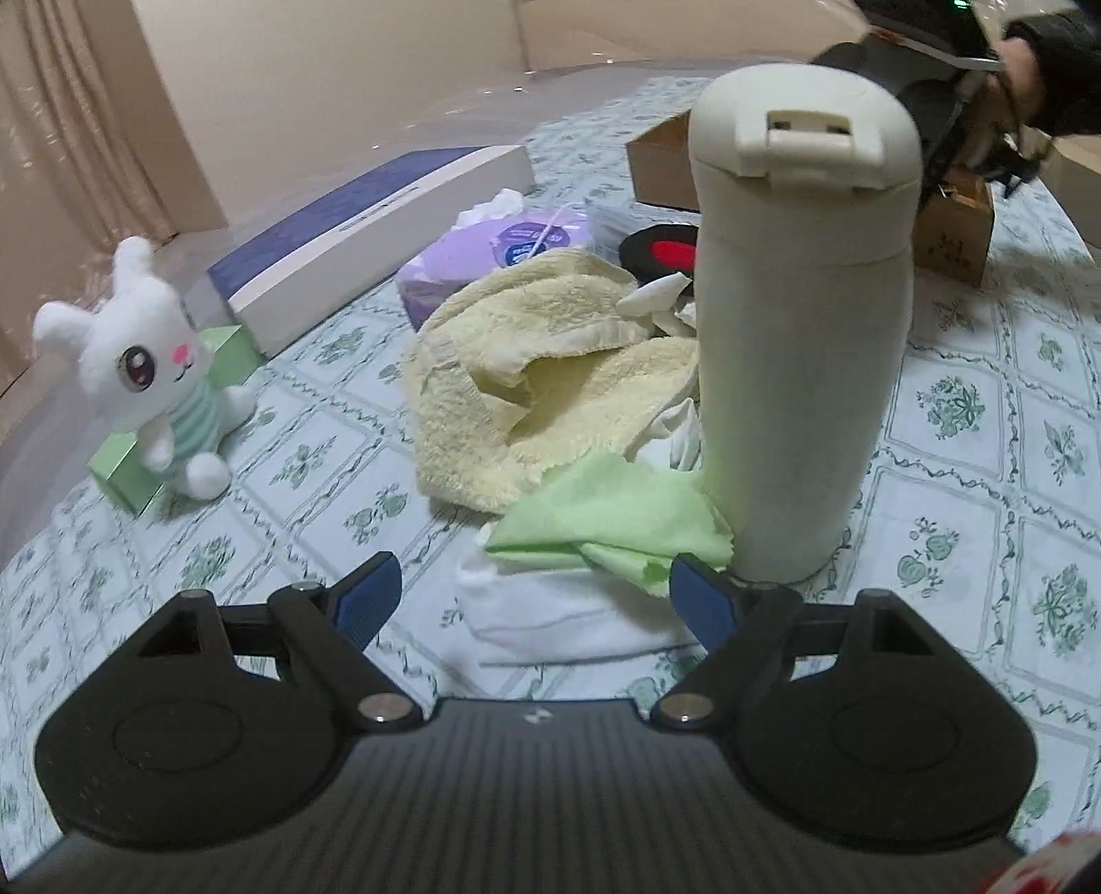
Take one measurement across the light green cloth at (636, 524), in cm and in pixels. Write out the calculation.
Physical size ≈ 8.2 cm
Endpoints: (518, 499), (733, 546)
Size in the image = √((733 - 518)² + (546 - 499)²) = 220 px
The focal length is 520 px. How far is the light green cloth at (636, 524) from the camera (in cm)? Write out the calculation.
Distance = focal length · physical size / size in the image = 520 · 8.2 / 220 = 19.4 cm
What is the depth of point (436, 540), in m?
0.246
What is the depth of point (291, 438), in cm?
33.6
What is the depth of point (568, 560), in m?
0.185
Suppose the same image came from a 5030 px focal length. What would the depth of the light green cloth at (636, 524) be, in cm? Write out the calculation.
Distance = focal length · physical size / size in the image = 5030 · 8.2 / 220 = 187.5 cm
